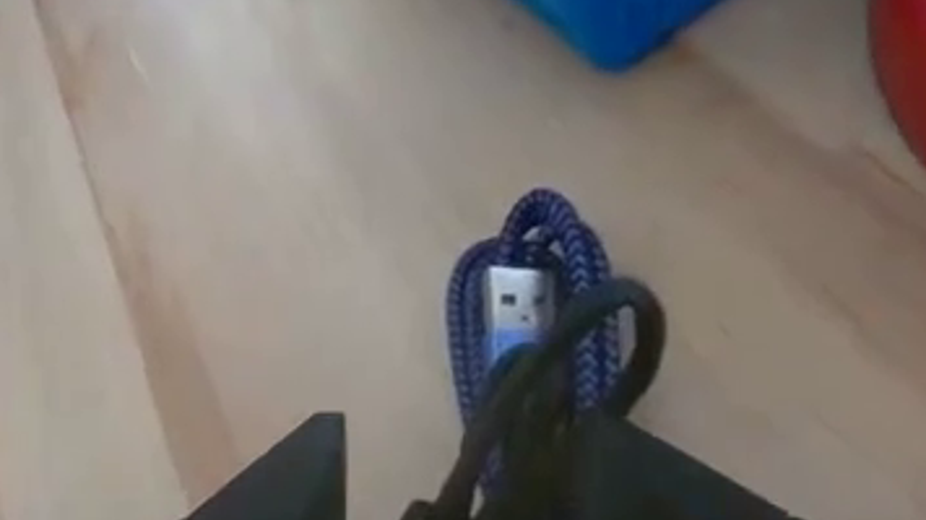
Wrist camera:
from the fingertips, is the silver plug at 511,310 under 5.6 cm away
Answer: yes
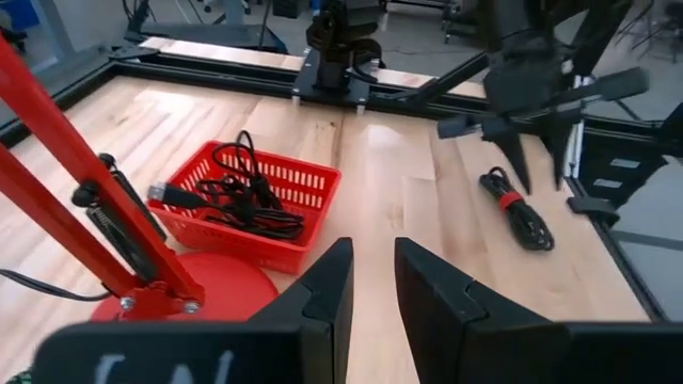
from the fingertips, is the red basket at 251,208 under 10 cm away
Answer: no
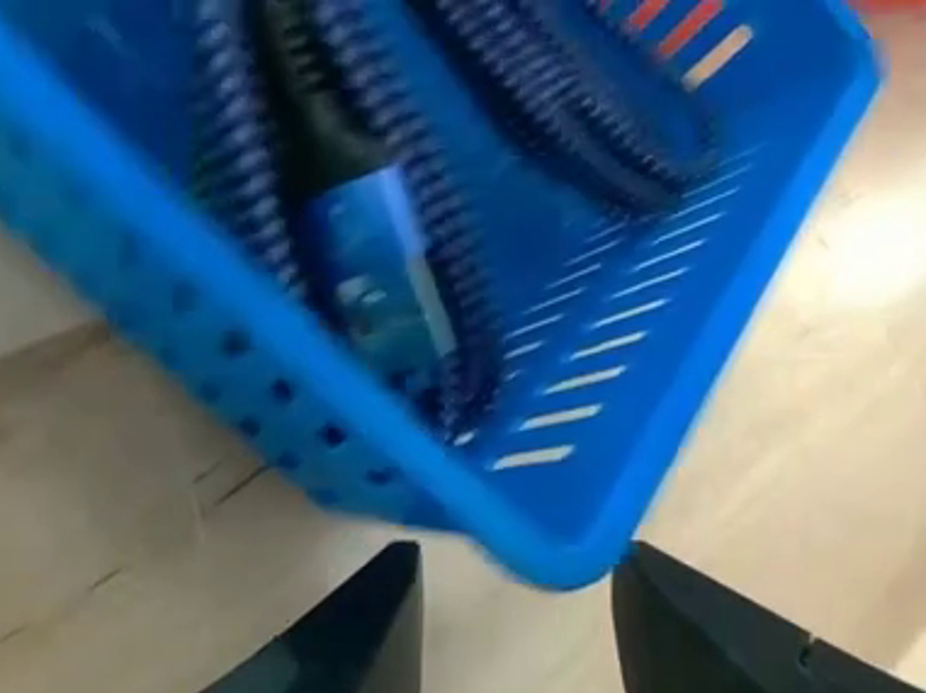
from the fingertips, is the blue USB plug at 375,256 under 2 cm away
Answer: no
